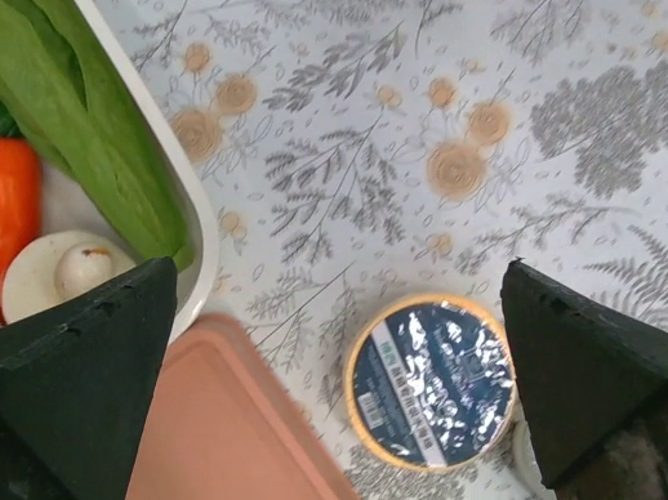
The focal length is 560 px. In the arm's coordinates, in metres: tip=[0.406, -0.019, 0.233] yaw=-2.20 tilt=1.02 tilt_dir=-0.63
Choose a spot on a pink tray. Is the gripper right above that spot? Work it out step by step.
Pink tray: at (232, 451)
Where the gripper would land: (342, 281)
Error right in the picture ~ -0.067 m
Error up in the picture ~ -0.105 m
Picture right, in the arm's axes = (cos(yaw), sin(yaw)) = (cos(-2.20), sin(-2.20)) = (-0.589, -0.808)
Picture up, in the arm's axes = (-sin(yaw), cos(yaw)) = (0.808, -0.589)
Move = error right * picture right + error up * picture up = -0.067 * (-0.589, -0.808) + (-0.105) * (0.808, -0.589) = (-0.045, 0.116) m
New position = tip + move = (0.406, -0.019) + (-0.045, 0.116) = (0.361, 0.097) m
Distance to move = sqrt((-0.045)**2 + 0.116**2) = 0.124 m
Lined up (within 0.02 m)? 0.124 >= 0.02, so no
